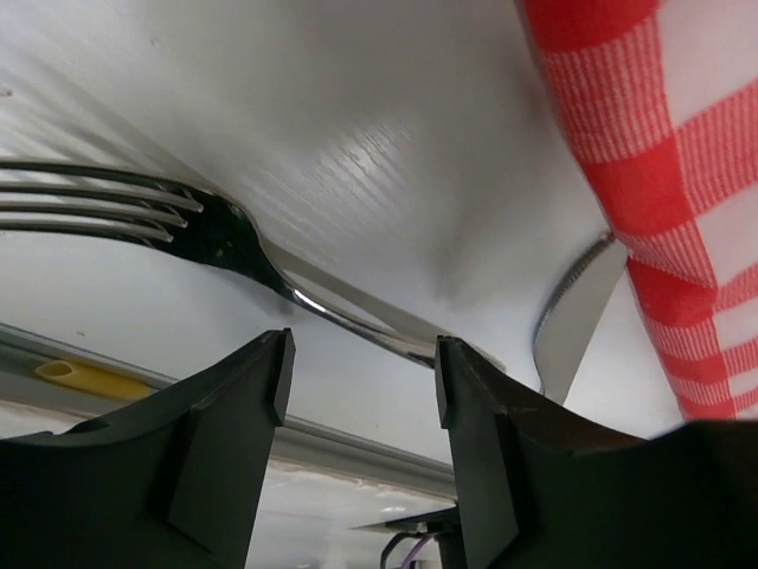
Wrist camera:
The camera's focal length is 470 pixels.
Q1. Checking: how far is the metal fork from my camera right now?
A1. 114 mm

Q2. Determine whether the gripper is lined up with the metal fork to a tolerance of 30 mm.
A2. No

